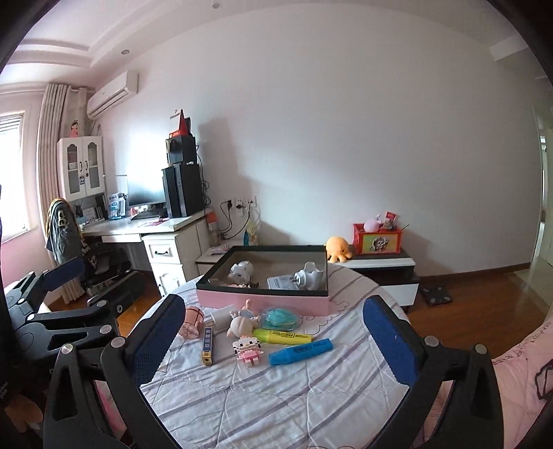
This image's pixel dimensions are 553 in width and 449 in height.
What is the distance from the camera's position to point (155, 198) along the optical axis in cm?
161.0

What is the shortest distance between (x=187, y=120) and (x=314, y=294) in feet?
5.182

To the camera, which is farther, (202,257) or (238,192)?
(238,192)

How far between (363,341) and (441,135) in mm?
1789

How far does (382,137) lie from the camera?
4.267 ft

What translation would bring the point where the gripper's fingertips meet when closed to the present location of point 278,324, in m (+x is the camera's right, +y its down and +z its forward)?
(0.010, 0.119, 0.227)

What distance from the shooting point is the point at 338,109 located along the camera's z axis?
130.4 cm

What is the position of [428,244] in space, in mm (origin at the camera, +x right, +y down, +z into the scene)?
(1308, 67, 1444)

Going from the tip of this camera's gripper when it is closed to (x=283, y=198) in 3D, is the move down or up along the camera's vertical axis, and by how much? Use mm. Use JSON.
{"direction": "up", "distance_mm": 320}

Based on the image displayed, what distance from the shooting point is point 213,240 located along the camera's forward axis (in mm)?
1634

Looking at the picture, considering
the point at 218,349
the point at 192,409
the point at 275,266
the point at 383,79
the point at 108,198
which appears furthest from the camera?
the point at 108,198

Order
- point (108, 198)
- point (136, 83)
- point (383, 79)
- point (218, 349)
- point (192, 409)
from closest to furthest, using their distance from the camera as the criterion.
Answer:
point (192, 409) → point (218, 349) → point (383, 79) → point (136, 83) → point (108, 198)

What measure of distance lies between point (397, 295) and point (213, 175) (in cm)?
163.5

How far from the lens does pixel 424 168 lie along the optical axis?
1287 mm

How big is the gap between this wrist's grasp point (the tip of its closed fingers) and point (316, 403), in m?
0.205

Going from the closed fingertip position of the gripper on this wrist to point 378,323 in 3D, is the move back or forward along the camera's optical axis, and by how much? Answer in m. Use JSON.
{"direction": "back", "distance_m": 0.041}

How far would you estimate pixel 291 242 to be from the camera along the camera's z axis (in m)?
1.667

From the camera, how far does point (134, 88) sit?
1458 mm

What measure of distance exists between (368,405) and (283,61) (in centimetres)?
191.0

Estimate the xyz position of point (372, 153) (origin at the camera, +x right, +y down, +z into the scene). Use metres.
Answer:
(0.727, -0.606, 1.353)

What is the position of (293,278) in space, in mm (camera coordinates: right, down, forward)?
(47, 94, 475)

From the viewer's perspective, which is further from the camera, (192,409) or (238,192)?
(238,192)

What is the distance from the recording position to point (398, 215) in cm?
143.7

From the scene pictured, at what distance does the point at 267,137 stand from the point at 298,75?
57.3 cm

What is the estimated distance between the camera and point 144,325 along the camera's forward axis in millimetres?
74

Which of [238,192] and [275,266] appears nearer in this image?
[275,266]

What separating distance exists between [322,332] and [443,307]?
1537 mm
